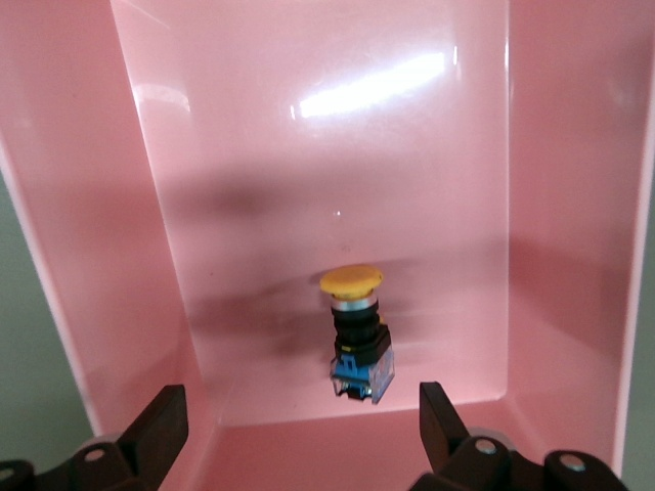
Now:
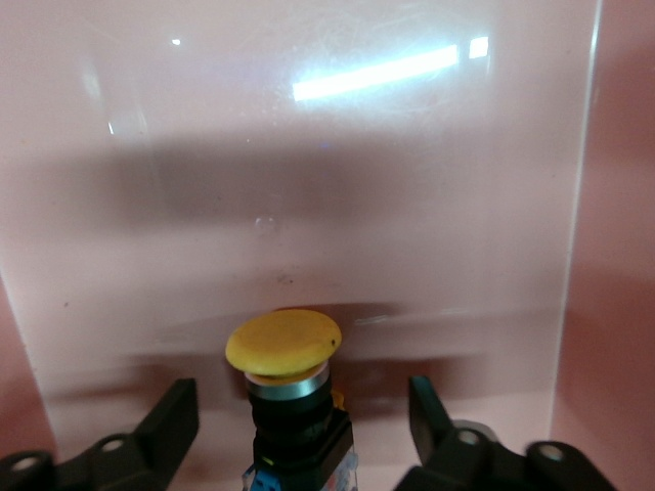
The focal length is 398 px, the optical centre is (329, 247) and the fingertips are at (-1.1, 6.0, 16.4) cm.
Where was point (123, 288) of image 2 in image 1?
[247, 262]
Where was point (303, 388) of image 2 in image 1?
[365, 304]
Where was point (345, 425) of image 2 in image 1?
[386, 331]
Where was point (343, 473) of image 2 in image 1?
[387, 359]
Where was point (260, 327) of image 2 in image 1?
[336, 274]
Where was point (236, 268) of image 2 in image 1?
[318, 243]
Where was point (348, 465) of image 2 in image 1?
[389, 356]
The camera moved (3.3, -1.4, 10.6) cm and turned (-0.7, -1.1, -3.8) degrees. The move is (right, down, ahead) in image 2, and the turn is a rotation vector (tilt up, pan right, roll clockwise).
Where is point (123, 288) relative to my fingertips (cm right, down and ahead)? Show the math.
Same point in image 1: (247, 262)
Lens distortion: small
Corrected for the turn = (247, 262) rotated by (0.7, 1.1, 3.8) degrees = (254, 252)
Shift in x = 254 − 123 = 131 px
Pixels from centre = 254 − 329 = -75 px
Depth = (focal length × move right − pixels from centre × move ahead) ÷ shift = (398 × 3.3 − (-75) × 10.6) ÷ 131 = (1313.4 − (-795)) ÷ 131 = 2108.4 ÷ 131 = 16.1 cm
Right of the camera = (x − centre x) × depth ÷ focal length = (123 − 329) × 16.1 ÷ 398 = -8.3 cm
Down from the camera = (y − centre y) × depth ÷ focal length = (288 − 247) × 16.1 ÷ 398 = 1.7 cm
From the fingertips = (right, down, depth) − fingertips = (-8.3, 1.7, 16.1) − (-1.1, 6.0, 16.4) = (-7.2, -4.3, -0.3) cm
Between the fingers? no
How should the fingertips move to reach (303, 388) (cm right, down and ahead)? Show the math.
Same point in image 1: (365, 304)
Lens distortion: small
Corrected for the turn = (365, 304) rotated by (0.7, 1.1, 3.8) degrees = (369, 302)
Shift in y = 302 − 388 = -86 px
Pixels from centre = 302 − 247 = 55 px
Depth = (focal length × move down − pixels from centre × move ahead) ÷ shift = (398 × (-1.4) − 55 × 10.6) ÷ (-86) = (-557.2 − 583) ÷ (-86) = -1140.2 ÷ (-86) = 13.3 cm
Right of the camera = (x − centre x) × depth ÷ focal length = (303 − 329) × 13.3 ÷ 398 = -0.9 cm
Down from the camera = (y − centre y) × depth ÷ focal length = (388 − 247) × 13.3 ÷ 398 = 4.7 cm
From the fingertips = (right, down, depth) − fingertips = (-0.9, 4.7, 13.3) − (-1.1, 6.0, 16.4) = (0.2, -1.3, -3.1) cm
Between the fingers? maybe
